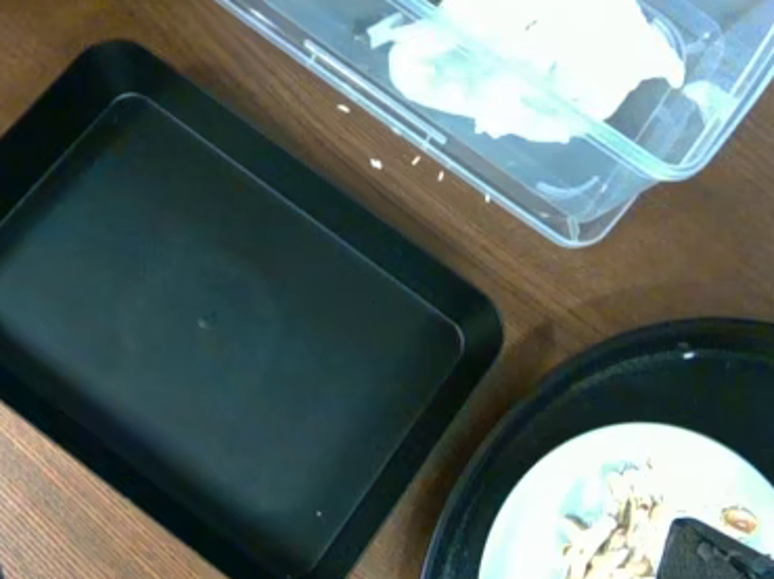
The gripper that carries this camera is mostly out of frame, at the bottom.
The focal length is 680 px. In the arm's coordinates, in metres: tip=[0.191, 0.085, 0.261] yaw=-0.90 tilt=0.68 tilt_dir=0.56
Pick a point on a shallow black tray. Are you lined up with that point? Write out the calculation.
Shallow black tray: at (231, 339)
Where the gripper would land, going straight down: (286, 495)
Offset right in the picture ≈ -0.033 m
Offset up in the picture ≈ 0.082 m
Picture right, in the arm's axes = (cos(yaw), sin(yaw)) = (cos(-0.90), sin(-0.90)) = (0.622, -0.783)
Picture up, in the arm's axes = (-sin(yaw), cos(yaw)) = (0.783, 0.622)
Move = offset right · picture right + offset up · picture up = -0.033 · (0.622, -0.783) + 0.082 · (0.783, 0.622) = (0.044, 0.077) m
New position = tip + move = (0.191, 0.085) + (0.044, 0.077) = (0.235, 0.162) m
Length of the move = √(0.044² + 0.077²) = 0.089 m
Lined up (within 0.02 m)? 0.089 ≥ 0.02, so no
